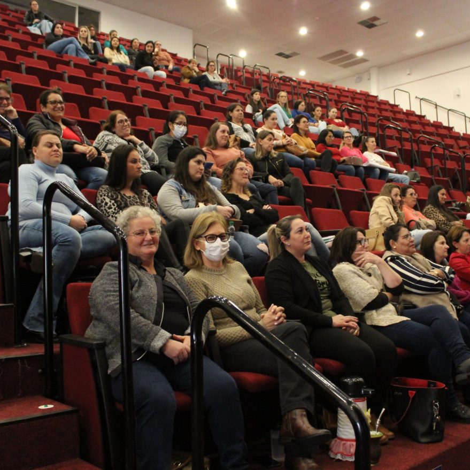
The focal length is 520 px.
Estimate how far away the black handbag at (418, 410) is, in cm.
212.1
